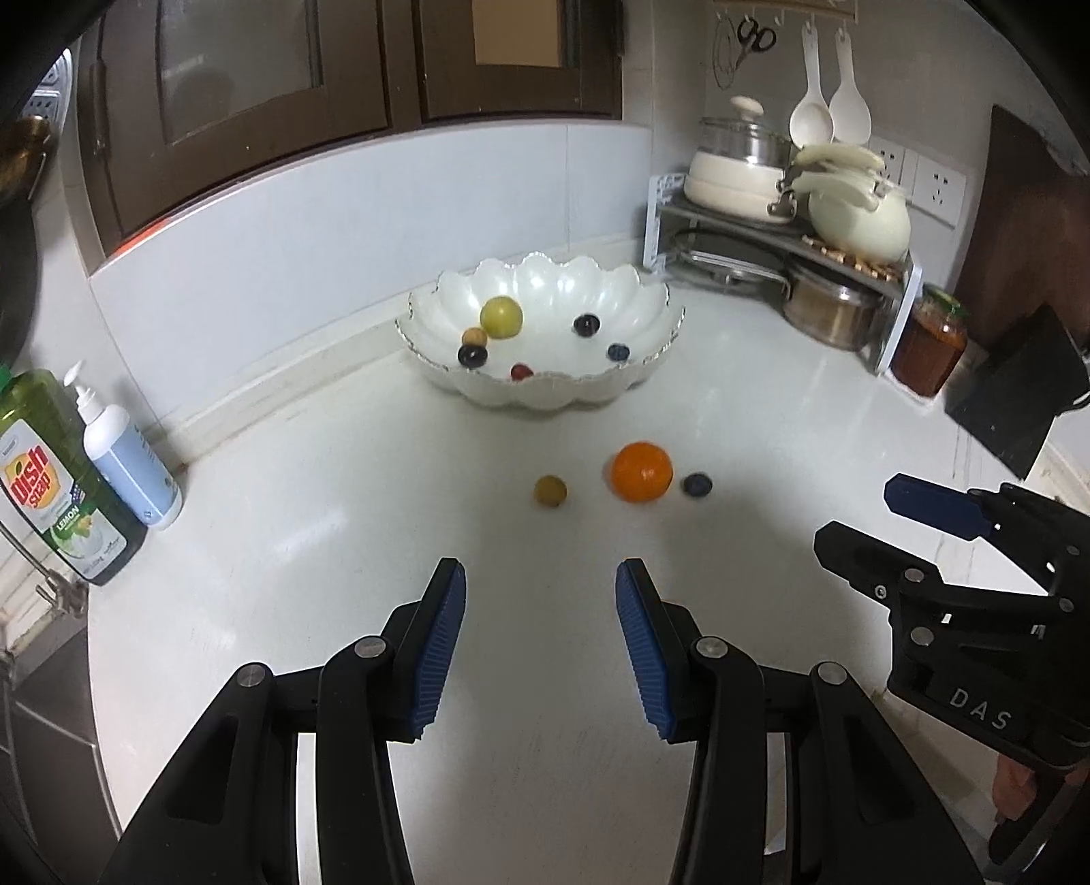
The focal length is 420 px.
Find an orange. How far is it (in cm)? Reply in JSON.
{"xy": [641, 472], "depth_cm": 28.8}
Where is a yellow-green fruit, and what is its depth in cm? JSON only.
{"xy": [501, 317], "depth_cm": 44.1}
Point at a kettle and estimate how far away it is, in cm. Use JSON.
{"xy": [862, 218], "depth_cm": 33.5}
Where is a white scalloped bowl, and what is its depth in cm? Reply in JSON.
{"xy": [539, 392], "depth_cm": 31.9}
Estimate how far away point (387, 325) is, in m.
0.45
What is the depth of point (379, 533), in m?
0.29
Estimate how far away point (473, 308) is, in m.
0.48
